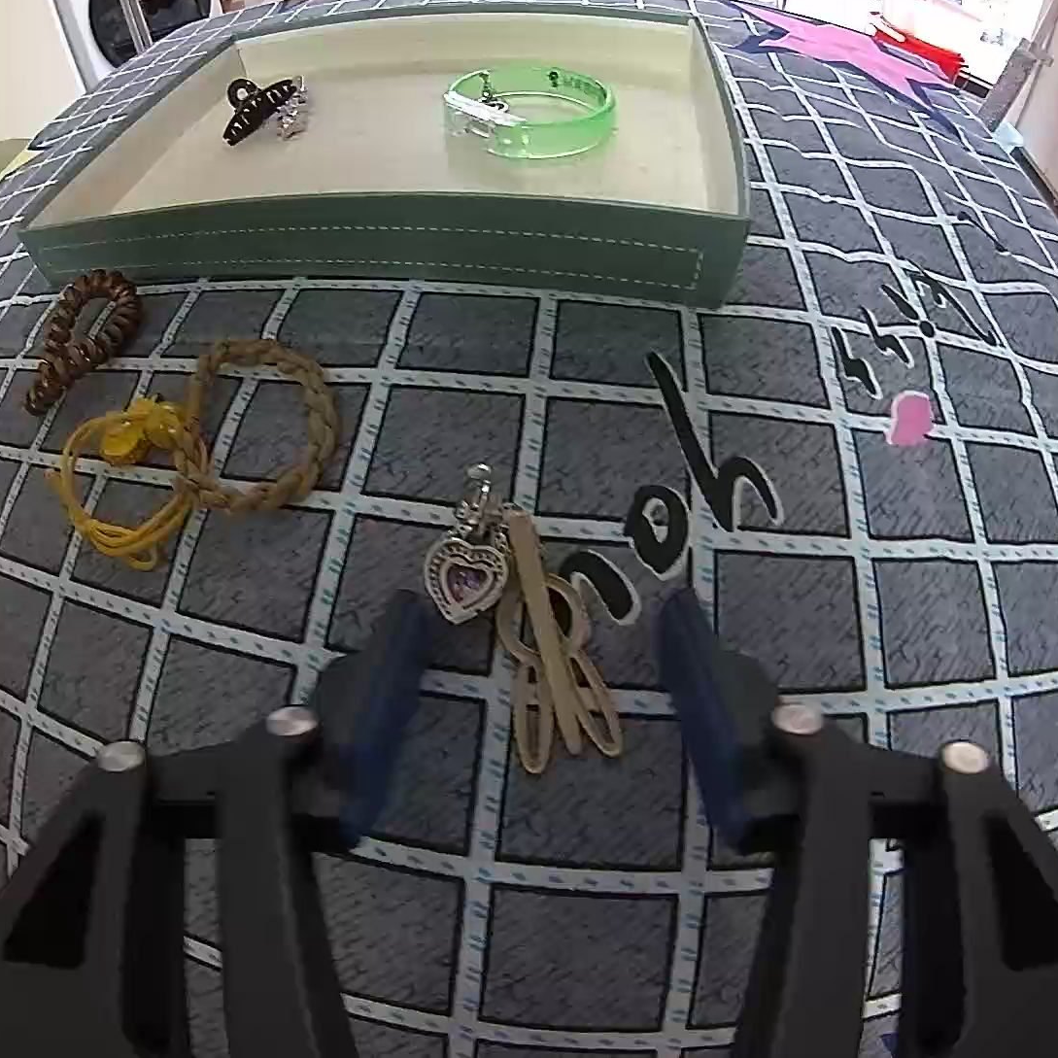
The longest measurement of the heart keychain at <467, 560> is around 3 cm.
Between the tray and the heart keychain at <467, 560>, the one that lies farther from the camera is the tray.
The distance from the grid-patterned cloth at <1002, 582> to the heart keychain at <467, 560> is 14 cm.
